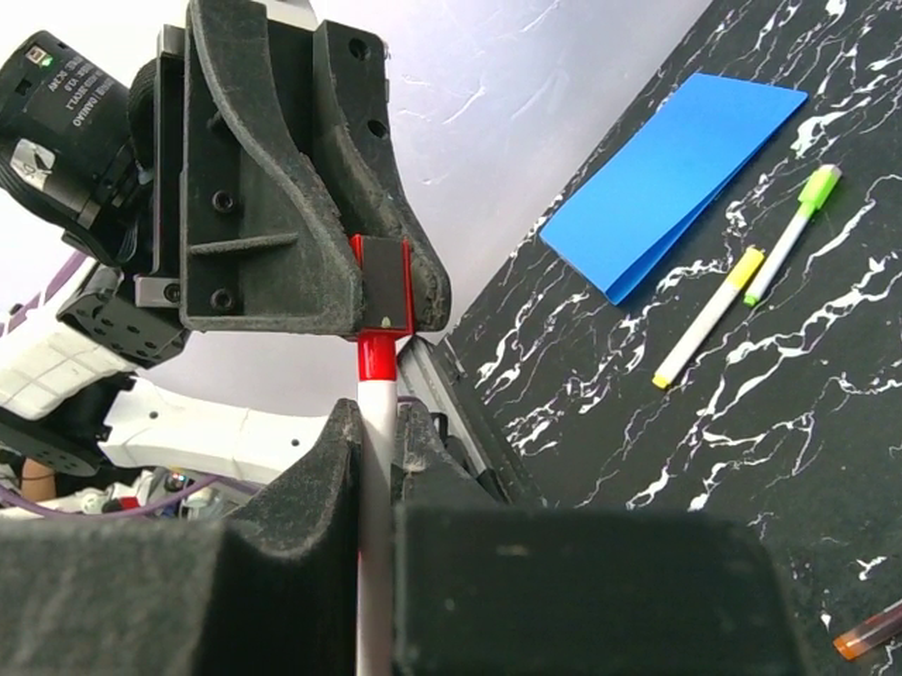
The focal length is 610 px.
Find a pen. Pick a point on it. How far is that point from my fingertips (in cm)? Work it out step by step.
Where the fingertips would meet: at (386, 416), depth ≈ 14.9 cm
Pen: at (822, 182), depth ≈ 42.6 cm
Ahead = object depth - fingertip depth = 42.6 - 14.9 = 27.7 cm
Right of the fingertips ≈ 29.2 cm
Down from the fingertips ≈ -13.2 cm
Total distance = sqrt(ahead^2 + right^2 + down^2) = sqrt(27.7^2 + 29.2^2 + (-13.2)^2) = 42.4 cm
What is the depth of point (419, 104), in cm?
68.9
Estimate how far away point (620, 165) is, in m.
0.624
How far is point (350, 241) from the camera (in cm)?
14.2
